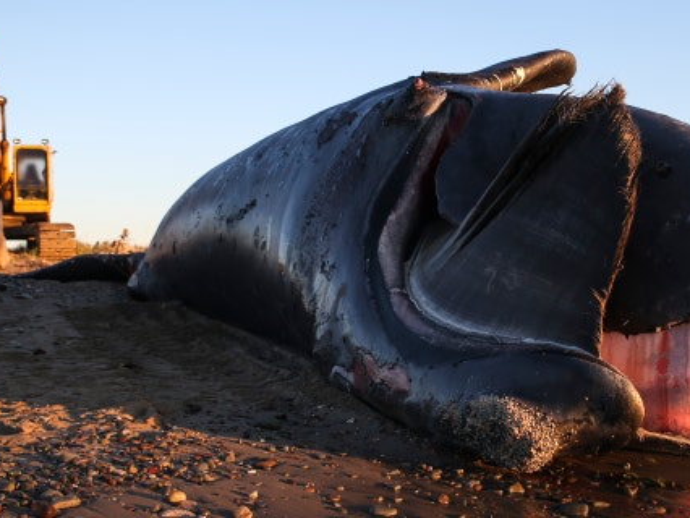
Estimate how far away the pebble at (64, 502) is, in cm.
257.0
